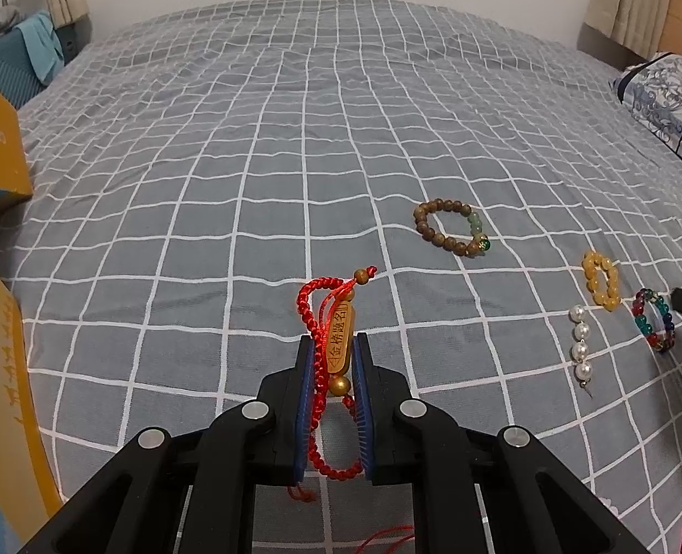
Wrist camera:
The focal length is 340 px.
What depth would a depth sensor at the camera report for the spot at pixel 350,102? Roughly is fine.
Answer:
398 mm
What depth would a depth sensor at the camera report for the spot at pixel 378,204? Roughly is fine.
Answer:
242 mm
What depth would a depth sensor at the camera report for the spot at pixel 343,47? Roughly is fine.
Answer:
578 mm
What depth would a depth sensor at the camera report for the spot at pixel 147,173? Roughly is fine.
Answer:
265 mm
What depth would a depth sensor at the camera report for the spot at pixel 270,16? Roughly is fine.
Answer:
665 mm
What depth would a depth sensor at the camera report for the spot at pixel 194,335? Roughly is fine.
Answer:
169 mm
